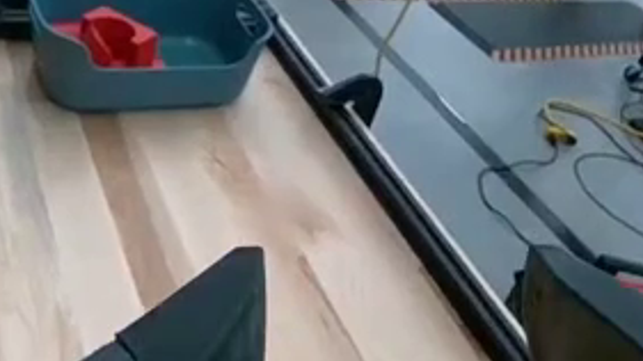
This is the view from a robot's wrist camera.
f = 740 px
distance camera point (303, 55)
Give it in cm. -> Somewhere near 79.0cm.
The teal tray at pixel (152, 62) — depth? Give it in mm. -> Its depth is about 657mm.
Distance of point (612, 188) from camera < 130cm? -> No.
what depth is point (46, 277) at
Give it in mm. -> 490mm or so.
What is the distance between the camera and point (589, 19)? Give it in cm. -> Roughly 398.2cm.
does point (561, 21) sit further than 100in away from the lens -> Yes.
